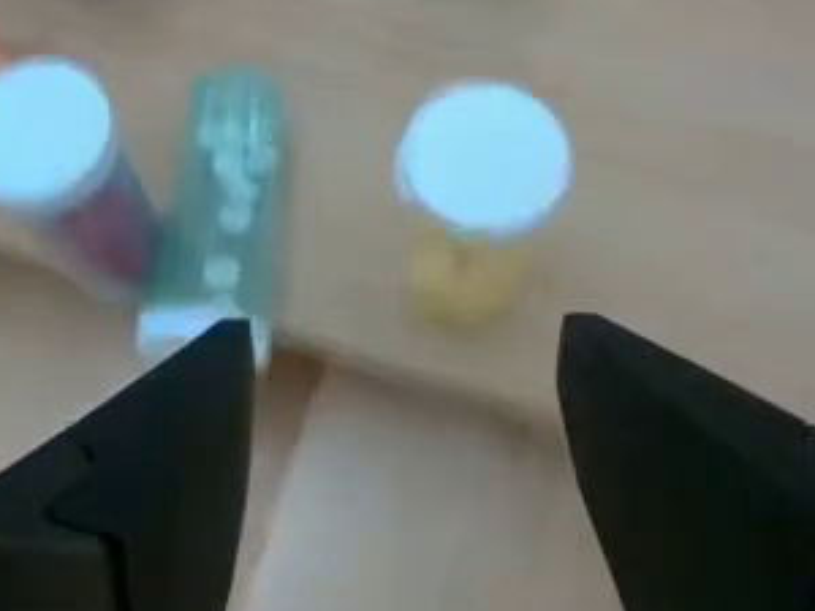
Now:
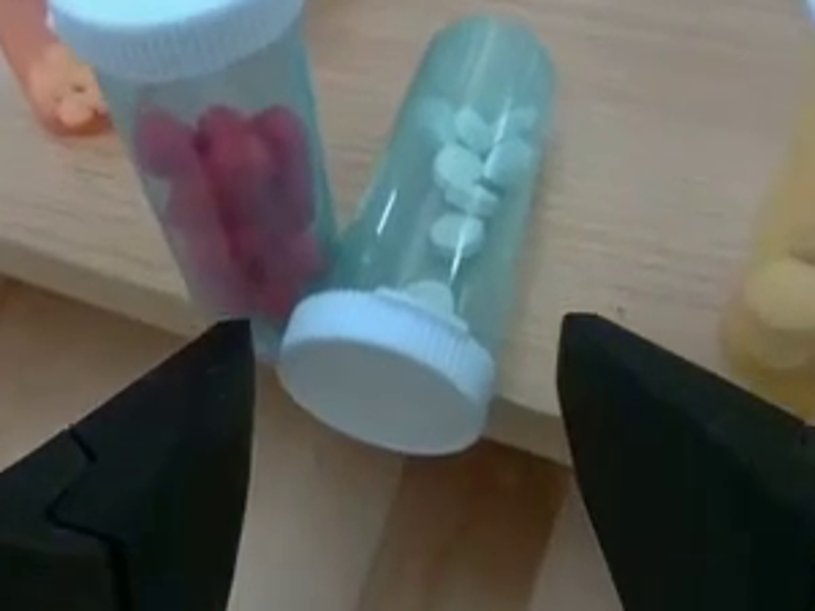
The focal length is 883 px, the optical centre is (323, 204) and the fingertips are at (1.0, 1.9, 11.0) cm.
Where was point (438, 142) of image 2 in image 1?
[213, 153]
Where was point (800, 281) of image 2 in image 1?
[438, 260]
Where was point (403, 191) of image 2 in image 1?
[198, 195]
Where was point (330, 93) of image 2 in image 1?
[154, 84]
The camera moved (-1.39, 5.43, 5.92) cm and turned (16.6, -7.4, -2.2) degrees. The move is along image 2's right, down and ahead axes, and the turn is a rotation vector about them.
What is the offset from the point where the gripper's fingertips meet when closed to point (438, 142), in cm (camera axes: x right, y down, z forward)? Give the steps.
In image 1: (213, 153)
Lens distortion: small
Corrected for the turn = (213, 153) rotated by (-16.6, 7.4, 2.2) degrees = (324, 410)
Disparity in y = 410 - 142 = 268 px
Pixels from centre = 410 - 204 = 206 px
Depth = (focal length * move down - pixels from centre * move ahead) / disparity = (883 * 5.43 - 206 * 5.92) / 268 = (4794.69 - 1219.52) / 268 = 3575.17 / 268 = 13.3 cm
Right of the camera = (x - centre x) * depth / focal length = (438 - 323) * 13.3 / 883 = 1.7 cm
Down from the camera = (y - centre y) * depth / focal length = (142 - 204) * 13.3 / 883 = -0.9 cm
From the fingertips = (right, down, depth) - fingertips = (1.7, -0.9, 13.3) - (1.0, 1.9, 11.0) = (0.7, -2.8, 2.3) cm
Between the fingers? no
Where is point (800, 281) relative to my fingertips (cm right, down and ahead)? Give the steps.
In image 1: (438, 260)
Lens distortion: small
Corrected for the turn = (438, 260) rotated by (-16.6, 7.4, 2.2) degrees = (561, 542)
Disparity in y = 542 - 281 = 261 px
Pixels from centre = 542 - 204 = 338 px
Depth = (focal length * move down - pixels from centre * move ahead) / disparity = (883 * 5.43 - 338 * 5.92) / 261 = (4794.69 - 2000.96) / 261 = 2793.73 / 261 = 10.7 cm
Right of the camera = (x - centre x) * depth / focal length = (800 - 323) * 10.7 / 883 = 5.8 cm
Down from the camera = (y - centre y) * depth / focal length = (281 - 204) * 10.7 / 883 = 0.9 cm
From the fingertips = (right, down, depth) - fingertips = (5.8, 0.9, 10.7) - (1.0, 1.9, 11.0) = (4.8, -1.0, -0.3) cm
Between the fingers? maybe
